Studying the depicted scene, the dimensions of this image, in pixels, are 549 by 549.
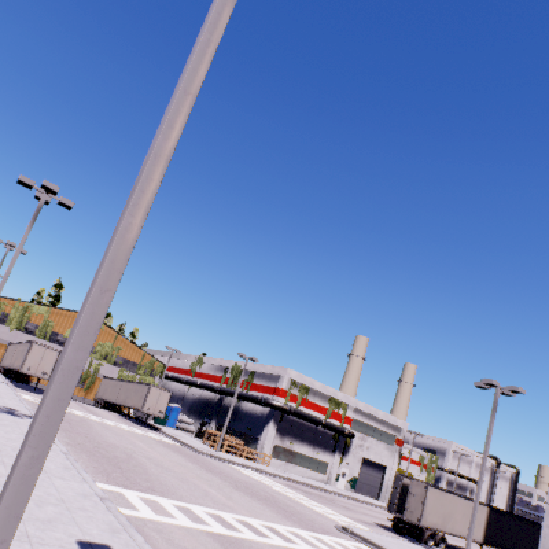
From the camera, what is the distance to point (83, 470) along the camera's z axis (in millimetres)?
13786

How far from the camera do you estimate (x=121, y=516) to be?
10454 millimetres

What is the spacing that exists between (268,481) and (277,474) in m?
6.54

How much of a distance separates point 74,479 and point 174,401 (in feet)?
187

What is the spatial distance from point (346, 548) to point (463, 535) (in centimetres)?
1740

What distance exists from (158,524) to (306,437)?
137 feet

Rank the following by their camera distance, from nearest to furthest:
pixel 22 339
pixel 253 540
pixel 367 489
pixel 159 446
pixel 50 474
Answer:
pixel 50 474 → pixel 253 540 → pixel 159 446 → pixel 22 339 → pixel 367 489

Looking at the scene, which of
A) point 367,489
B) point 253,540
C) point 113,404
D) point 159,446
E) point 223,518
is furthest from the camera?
point 367,489

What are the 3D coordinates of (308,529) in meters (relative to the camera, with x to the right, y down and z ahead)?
(1.49, 12.07, 20.12)

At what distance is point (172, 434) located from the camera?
42275 mm

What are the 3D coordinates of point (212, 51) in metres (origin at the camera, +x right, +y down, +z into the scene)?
(-0.63, -2.11, 4.35)

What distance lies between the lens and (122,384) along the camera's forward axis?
47.6 meters

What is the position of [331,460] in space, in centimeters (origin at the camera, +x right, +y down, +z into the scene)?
(665, 2296, 5327)

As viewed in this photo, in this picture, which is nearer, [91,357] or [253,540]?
[253,540]

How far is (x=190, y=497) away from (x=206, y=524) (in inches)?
143

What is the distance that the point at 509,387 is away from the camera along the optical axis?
2516cm

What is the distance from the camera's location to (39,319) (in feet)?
163

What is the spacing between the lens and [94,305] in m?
3.39

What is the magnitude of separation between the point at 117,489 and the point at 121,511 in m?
2.54

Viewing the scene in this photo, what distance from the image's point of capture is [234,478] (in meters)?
28.4

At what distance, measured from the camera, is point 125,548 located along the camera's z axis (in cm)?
857

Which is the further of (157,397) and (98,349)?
(98,349)
